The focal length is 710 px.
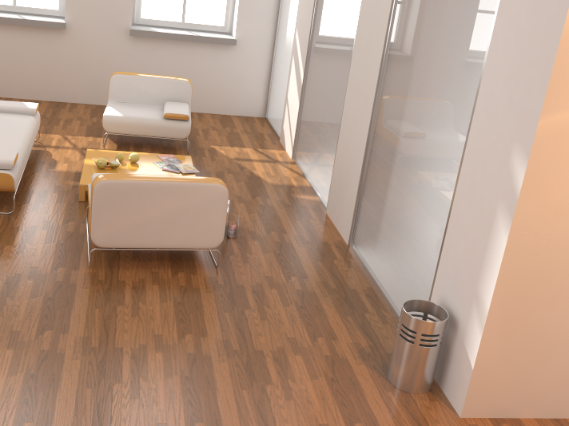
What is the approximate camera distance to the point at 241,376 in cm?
386

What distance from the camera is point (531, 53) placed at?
330cm

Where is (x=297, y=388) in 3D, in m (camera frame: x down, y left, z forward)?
(0.94, -0.07, 3.83)

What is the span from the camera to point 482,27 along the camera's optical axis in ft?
12.5

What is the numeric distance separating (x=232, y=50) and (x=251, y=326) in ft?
17.8

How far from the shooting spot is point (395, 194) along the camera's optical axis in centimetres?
486

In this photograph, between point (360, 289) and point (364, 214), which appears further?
point (364, 214)

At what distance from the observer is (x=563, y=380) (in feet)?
12.6

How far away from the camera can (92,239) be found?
4652 mm

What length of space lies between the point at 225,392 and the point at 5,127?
381 cm

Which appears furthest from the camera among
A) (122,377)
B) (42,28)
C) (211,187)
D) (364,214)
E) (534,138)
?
(42,28)

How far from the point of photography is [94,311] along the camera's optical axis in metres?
4.25

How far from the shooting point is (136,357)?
3.87 metres

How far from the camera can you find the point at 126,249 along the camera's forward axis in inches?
187

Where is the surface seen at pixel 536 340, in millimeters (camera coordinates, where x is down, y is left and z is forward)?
(645, -1275, 3696)

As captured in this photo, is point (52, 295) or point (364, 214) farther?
point (364, 214)

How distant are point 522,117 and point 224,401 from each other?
2012 millimetres

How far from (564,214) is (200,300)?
225 centimetres

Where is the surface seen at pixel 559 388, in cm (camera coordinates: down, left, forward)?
(93, -144, 385)

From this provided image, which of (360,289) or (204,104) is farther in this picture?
(204,104)

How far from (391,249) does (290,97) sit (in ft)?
11.5

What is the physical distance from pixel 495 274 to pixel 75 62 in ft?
21.9

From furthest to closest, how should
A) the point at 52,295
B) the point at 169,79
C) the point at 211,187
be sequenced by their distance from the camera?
the point at 169,79, the point at 211,187, the point at 52,295
